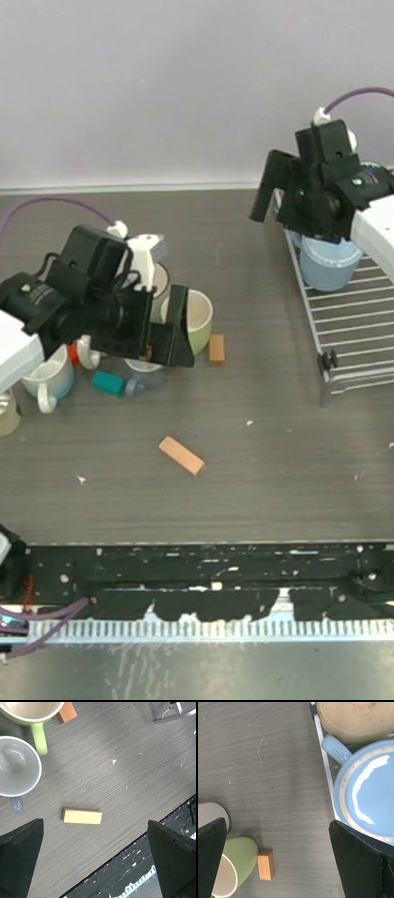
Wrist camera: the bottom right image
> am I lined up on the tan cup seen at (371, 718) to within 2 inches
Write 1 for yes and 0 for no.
0
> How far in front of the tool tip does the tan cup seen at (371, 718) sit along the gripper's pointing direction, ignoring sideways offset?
Roughly 79 millimeters ahead of the tips.
